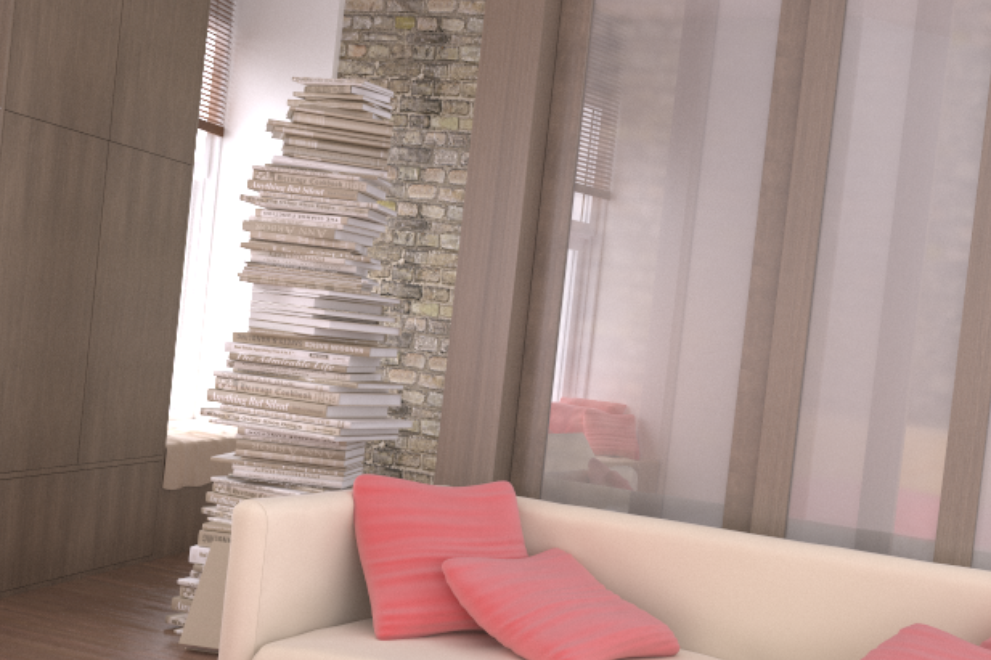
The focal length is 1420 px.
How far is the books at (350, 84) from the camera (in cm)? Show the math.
Opposite edges: (292, 81), (387, 87)
True span: about 35.5 cm
Span in the image = sqrt((387 - 292)^2 + (87 - 81)^2) = 95 px
Depth = focal length * true span / span in the image = 1420 * 35.5 / 95 = 530.6 cm
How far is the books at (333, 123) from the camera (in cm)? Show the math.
Opposite edges: (289, 116), (392, 130)
True span: about 38.6 cm
Span in the image = sqrt((392 - 289)^2 + (130 - 116)^2) = 104 px
Depth = focal length * true span / span in the image = 1420 * 38.6 / 104 = 527.0 cm
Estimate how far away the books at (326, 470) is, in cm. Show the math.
Opposite edges: (231, 466), (363, 466)
True span: about 49.3 cm
Span in the image = 363 - 231 = 132 px
Depth = focal length * true span / span in the image = 1420 * 49.3 / 132 = 530.3 cm
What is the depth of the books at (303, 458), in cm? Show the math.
Opposite edges: (226, 457), (364, 461)
True span: about 51.2 cm
Span in the image = sqrt((364 - 226)^2 + (461 - 457)^2) = 138 px
Depth = focal length * true span / span in the image = 1420 * 51.2 / 138 = 526.8 cm
